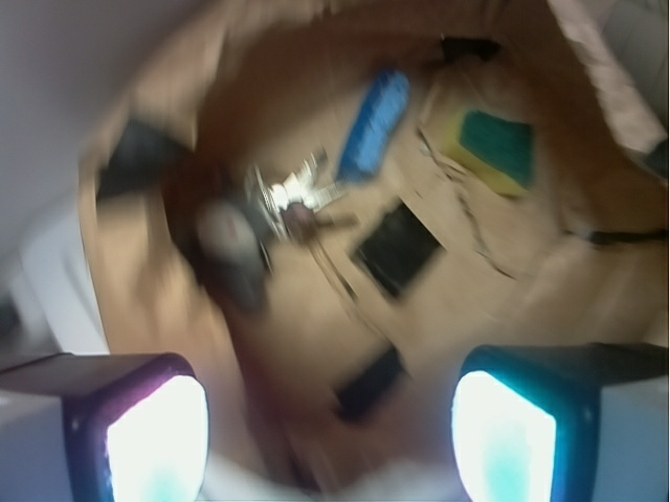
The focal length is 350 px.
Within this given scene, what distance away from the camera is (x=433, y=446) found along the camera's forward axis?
0.706 feet

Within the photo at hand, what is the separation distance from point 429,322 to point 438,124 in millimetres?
135

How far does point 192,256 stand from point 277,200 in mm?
68

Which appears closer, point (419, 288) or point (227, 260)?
point (227, 260)

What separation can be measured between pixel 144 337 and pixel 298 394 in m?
0.13

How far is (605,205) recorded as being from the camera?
199 millimetres

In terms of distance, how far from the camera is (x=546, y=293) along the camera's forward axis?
222 mm

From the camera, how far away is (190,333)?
0.11m

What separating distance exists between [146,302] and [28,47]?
135 mm

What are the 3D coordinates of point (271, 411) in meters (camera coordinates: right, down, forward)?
(-0.030, 0.098, 0.215)

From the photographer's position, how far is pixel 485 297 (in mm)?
231

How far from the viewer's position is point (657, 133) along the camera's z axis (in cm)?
12.9

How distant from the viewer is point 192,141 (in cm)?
13.0

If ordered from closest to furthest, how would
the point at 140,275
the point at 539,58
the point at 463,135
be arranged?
the point at 140,275, the point at 539,58, the point at 463,135

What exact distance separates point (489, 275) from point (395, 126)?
0.401 ft

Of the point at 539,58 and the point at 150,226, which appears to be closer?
the point at 150,226

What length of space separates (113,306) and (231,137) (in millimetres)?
143

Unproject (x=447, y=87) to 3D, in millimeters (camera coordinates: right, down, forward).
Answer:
(89, -118, 235)

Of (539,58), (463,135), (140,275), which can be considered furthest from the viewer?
(463,135)

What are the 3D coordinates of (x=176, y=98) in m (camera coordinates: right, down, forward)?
(-0.053, -0.058, 0.124)

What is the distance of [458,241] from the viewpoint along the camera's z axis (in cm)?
23.6

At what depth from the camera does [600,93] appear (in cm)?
13.4
